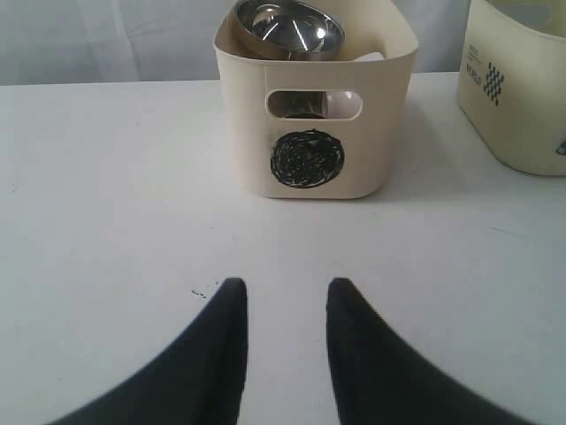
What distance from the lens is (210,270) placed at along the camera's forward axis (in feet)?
1.146

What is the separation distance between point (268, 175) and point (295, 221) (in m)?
0.049

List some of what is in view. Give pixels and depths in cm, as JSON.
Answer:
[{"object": "circle bin", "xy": [309, 189], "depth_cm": 40.4}]

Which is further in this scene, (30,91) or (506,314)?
(30,91)

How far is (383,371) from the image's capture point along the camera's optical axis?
74 mm

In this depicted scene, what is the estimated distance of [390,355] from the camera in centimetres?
7.9

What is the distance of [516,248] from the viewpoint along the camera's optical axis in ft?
1.213

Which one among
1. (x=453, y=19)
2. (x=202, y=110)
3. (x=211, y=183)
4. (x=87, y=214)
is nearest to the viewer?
(x=87, y=214)

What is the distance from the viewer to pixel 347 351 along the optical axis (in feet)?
0.294

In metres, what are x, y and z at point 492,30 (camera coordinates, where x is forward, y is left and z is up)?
(0.443, -0.212, 0.163)

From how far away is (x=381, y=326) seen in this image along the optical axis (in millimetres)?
89

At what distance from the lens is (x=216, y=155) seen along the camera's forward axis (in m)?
0.503

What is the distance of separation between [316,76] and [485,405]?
28.4cm

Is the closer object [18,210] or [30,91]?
[18,210]

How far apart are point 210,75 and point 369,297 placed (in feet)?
1.718

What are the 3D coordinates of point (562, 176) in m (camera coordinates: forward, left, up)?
(0.459, -0.294, 0.017)

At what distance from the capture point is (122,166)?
48.4 cm
